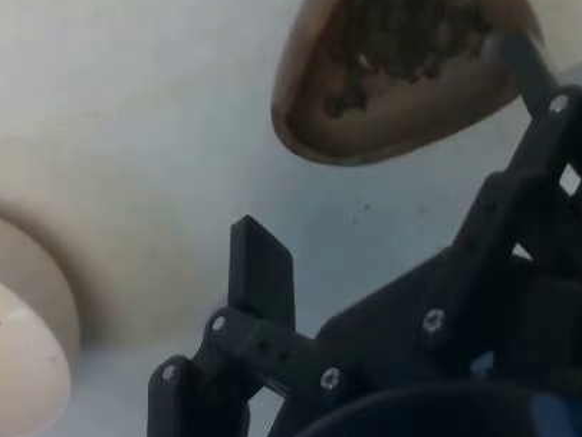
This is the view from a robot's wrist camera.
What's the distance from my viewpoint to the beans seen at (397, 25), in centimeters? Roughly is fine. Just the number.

29

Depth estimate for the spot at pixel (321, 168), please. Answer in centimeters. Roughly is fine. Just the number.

34

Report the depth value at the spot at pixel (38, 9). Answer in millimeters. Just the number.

319

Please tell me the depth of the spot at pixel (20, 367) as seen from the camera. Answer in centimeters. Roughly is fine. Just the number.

42

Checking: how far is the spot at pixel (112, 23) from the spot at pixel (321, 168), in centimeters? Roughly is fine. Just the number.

9

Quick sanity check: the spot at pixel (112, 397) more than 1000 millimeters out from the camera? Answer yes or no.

No.

